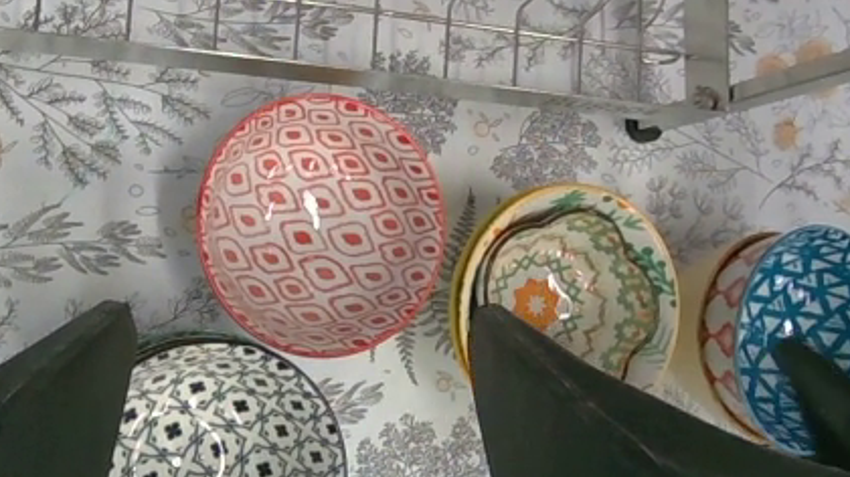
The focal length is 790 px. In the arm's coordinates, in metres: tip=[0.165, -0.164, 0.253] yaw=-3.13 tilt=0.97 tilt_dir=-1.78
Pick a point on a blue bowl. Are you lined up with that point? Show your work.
Blue bowl: pixel (814, 290)
Where the gripper would land, going straight down: (151, 291)
Gap right in the image ≈ 0.359 m
Gap up in the image ≈ 0.000 m
Image right, in the arm's axes = (cos(yaw), sin(yaw)) = (cos(-3.13), sin(-3.13)) = (-1.000, -0.012)
Image up, in the arm's axes = (-sin(yaw), cos(yaw)) = (0.012, -1.000)
Move = gap right * image right + gap up * image up = 0.359 * (-1.000, -0.012) + 0.000 * (0.012, -1.000) = (-0.359, -0.004) m
New position = tip + move = (0.165, -0.164) + (-0.359, -0.004) = (-0.194, -0.168) m
Length of the move = sqrt((-0.359)^2 + (-0.004)^2) = 0.359 m
Lined up (within 0.02 m)? 0.359 >= 0.02, so no
